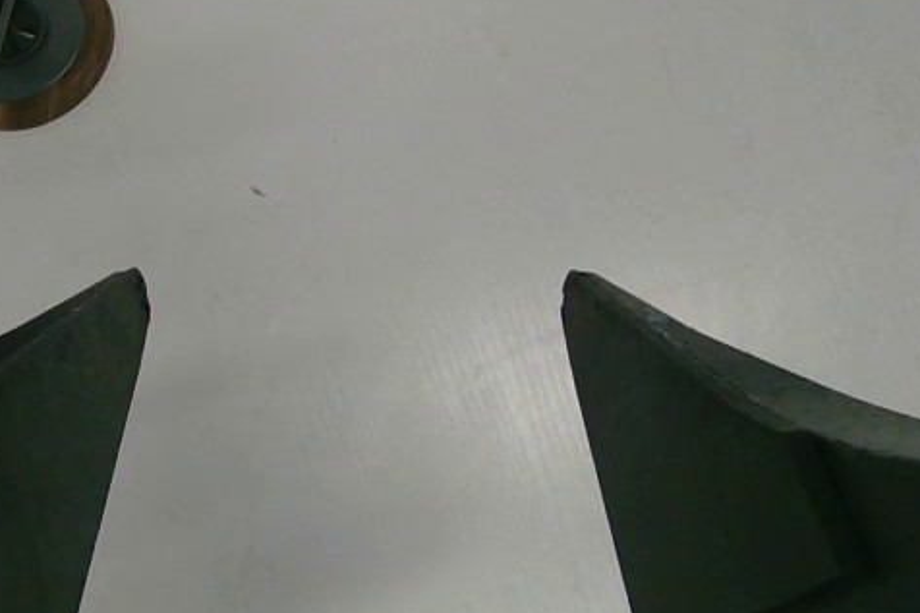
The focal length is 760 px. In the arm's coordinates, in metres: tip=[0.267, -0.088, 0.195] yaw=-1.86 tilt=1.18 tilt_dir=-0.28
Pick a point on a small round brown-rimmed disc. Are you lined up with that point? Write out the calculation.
Small round brown-rimmed disc: pixel (29, 64)
Where the gripper would land, going straight down: (370, 367)
Error right in the image ~ -0.162 m
Error up in the image ~ 0.140 m
Image right, in the arm's axes = (cos(yaw), sin(yaw)) = (cos(-1.86), sin(-1.86)) = (-0.285, -0.958)
Image up, in the arm's axes = (-sin(yaw), cos(yaw)) = (0.958, -0.285)
Move = error right * image right + error up * image up = -0.162 * (-0.285, -0.958) + 0.140 * (0.958, -0.285) = (0.180, 0.115) m
New position = tip + move = (0.267, -0.088) + (0.180, 0.115) = (0.447, 0.027) m
Distance to move = sqrt(0.180**2 + 0.115**2) = 0.214 m
Lined up (within 0.02 m)? 0.214 >= 0.02, so no
